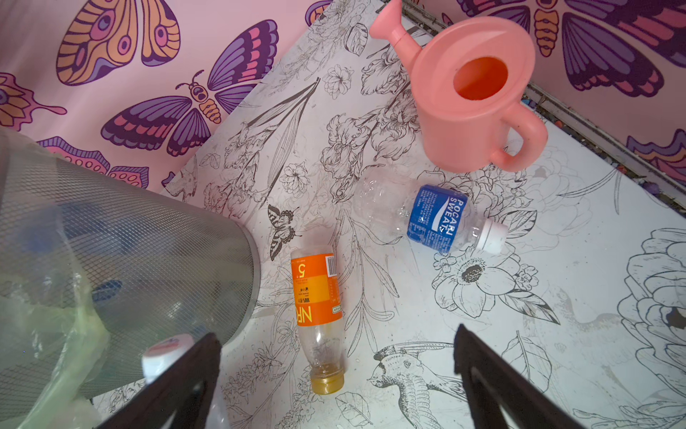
The vertical direction in the picture that takes the Pocari Sweat bottle @ column 435, row 215 to the orange-labelled bottle @ column 317, row 297 is down.
Which way the orange-labelled bottle @ column 317, row 297 moves to reach the Pocari Sweat bottle @ column 435, row 215, left or right in the image: right.
